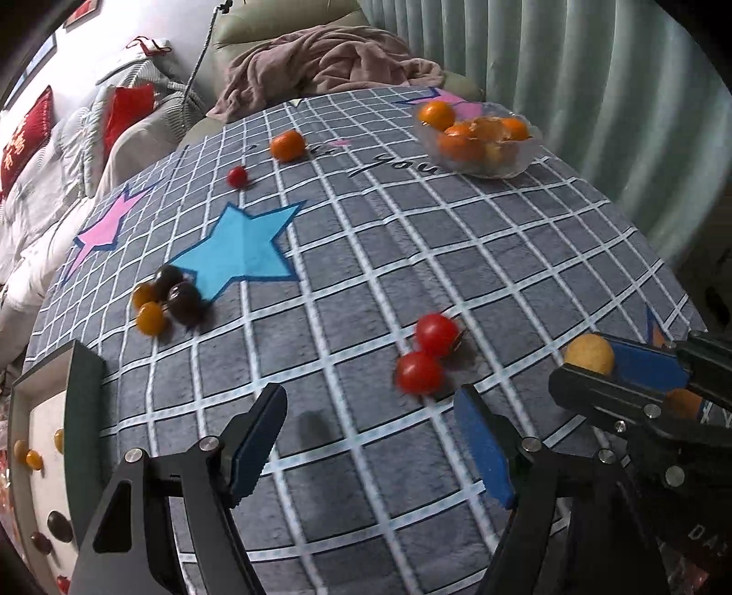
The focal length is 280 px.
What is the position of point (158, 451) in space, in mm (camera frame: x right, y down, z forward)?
(-121, 80, 114)

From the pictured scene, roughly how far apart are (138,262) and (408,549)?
12.13 inches

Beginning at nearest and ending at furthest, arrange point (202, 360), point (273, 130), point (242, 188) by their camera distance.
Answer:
point (202, 360), point (242, 188), point (273, 130)

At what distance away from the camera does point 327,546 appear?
9.1 centimetres

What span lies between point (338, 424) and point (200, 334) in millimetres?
104

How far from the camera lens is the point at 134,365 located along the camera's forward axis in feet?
0.473

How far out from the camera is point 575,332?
134 mm

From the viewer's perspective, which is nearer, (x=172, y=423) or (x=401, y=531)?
(x=401, y=531)

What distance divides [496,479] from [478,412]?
0.028m

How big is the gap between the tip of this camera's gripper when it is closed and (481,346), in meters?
0.061

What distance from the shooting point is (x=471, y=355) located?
134 mm

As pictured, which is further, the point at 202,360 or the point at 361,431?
the point at 202,360

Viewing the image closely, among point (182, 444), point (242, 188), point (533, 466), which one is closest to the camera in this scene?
point (533, 466)

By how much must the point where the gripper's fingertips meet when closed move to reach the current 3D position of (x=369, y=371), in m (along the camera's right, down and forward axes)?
(0.000, -0.006, 0.005)

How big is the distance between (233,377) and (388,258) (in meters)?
0.115

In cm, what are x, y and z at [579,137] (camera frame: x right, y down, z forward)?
(50.3, -42.0, 43.2)

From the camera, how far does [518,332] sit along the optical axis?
0.455ft

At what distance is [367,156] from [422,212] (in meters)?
0.107

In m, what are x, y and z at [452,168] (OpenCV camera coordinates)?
(0.072, -0.126, 0.215)

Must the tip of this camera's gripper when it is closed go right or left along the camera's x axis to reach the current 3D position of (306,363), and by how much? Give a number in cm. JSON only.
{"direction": "left", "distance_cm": 3.2}

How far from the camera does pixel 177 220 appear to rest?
23.2 centimetres

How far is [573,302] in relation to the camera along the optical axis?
0.145 metres

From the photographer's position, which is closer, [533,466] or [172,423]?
[533,466]

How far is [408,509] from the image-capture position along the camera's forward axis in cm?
9.9

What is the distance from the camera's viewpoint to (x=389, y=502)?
10.1cm

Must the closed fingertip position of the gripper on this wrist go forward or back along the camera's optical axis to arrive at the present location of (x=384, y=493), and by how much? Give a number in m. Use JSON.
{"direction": "back", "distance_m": 0.027}

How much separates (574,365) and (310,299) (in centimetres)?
14.0
